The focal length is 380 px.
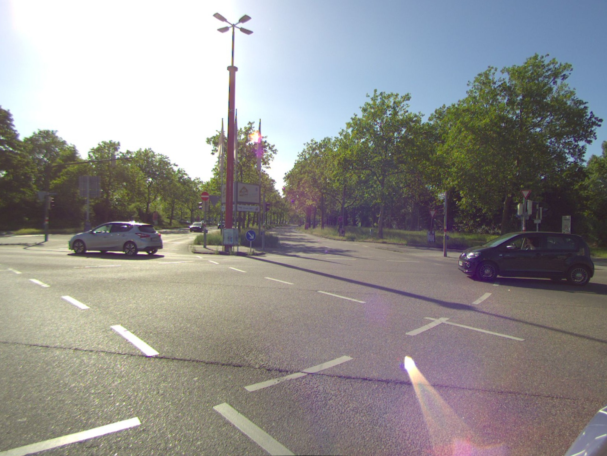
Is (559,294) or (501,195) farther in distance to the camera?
(501,195)

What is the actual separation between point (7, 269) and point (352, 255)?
13469 millimetres

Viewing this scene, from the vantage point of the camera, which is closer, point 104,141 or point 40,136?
point 104,141

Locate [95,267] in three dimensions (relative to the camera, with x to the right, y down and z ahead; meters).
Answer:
(-6.53, 1.20, 11.97)

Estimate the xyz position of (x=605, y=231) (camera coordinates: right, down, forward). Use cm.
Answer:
(2299, 22, 2829)

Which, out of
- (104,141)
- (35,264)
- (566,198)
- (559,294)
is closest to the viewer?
(559,294)

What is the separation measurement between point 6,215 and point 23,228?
34.9ft

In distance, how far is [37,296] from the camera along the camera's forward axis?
23.5ft

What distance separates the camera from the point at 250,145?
1407 inches

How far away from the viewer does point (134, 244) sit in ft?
56.3

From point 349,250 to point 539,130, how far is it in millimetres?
30939

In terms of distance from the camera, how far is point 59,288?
8.05 metres

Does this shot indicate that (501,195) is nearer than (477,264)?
No

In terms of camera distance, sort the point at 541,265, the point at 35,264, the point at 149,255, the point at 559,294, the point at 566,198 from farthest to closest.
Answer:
the point at 566,198
the point at 149,255
the point at 35,264
the point at 541,265
the point at 559,294

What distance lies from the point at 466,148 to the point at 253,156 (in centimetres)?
2245

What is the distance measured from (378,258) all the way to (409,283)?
7903 millimetres

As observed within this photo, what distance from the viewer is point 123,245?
17.3 metres

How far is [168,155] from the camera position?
6665 cm

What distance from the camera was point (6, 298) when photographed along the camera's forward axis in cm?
706

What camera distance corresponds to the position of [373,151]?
36634mm

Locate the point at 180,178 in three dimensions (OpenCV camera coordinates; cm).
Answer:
(-2578, -1000, 7935)

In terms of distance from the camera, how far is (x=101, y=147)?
4768 centimetres

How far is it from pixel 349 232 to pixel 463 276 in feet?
119
